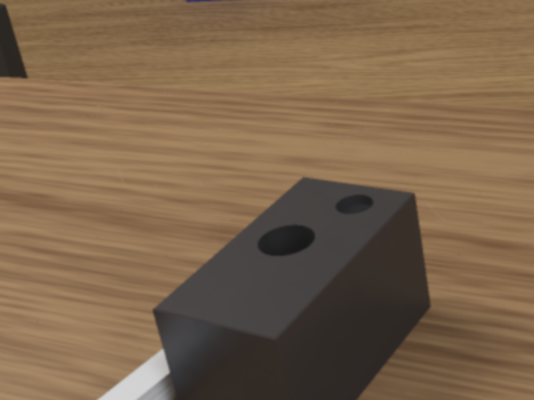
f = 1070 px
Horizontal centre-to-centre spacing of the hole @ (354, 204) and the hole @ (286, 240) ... 0.031 metres
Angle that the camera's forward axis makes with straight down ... 62°
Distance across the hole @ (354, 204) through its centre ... 0.014 metres
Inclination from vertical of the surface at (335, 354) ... 0°
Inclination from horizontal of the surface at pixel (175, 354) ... 90°
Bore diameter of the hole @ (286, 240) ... 0.021 metres
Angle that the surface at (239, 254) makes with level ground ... 0°
